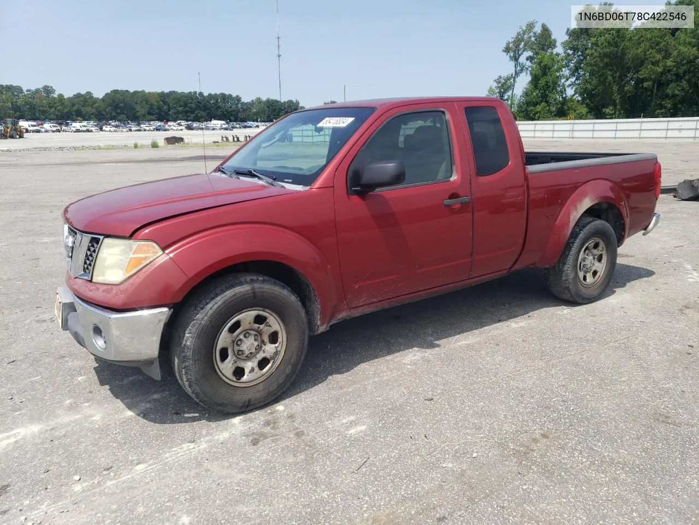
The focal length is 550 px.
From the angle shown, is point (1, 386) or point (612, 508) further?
point (1, 386)

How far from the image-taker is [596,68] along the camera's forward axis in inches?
2430

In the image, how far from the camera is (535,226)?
4566 mm

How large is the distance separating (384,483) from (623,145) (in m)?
35.8

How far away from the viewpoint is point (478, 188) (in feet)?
13.5

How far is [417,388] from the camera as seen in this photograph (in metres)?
3.57

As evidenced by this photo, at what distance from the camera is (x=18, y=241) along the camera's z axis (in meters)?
8.02

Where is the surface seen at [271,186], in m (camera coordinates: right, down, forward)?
(-0.51, -0.49, 3.56)

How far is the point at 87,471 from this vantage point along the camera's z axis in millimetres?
2783

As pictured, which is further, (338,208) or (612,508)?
(338,208)

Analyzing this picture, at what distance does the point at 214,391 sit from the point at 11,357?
200cm

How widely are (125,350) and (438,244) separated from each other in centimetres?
221

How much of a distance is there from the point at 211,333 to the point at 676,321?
3.91m

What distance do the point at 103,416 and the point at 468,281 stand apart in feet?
9.11

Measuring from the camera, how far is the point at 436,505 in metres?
2.50

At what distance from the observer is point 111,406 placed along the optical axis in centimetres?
341

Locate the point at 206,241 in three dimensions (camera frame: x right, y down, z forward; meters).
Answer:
(-0.79, -0.12, 3.02)

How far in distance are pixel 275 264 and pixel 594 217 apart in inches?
135

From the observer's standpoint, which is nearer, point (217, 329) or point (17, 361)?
point (217, 329)

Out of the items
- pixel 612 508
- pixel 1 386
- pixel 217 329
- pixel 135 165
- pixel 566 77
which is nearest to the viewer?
pixel 612 508

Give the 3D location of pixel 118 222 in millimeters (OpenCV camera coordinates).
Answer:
(-1285, -223, 3029)

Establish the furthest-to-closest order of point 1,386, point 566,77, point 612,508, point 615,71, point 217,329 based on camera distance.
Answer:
1. point 566,77
2. point 615,71
3. point 1,386
4. point 217,329
5. point 612,508

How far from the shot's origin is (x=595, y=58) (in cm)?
6122
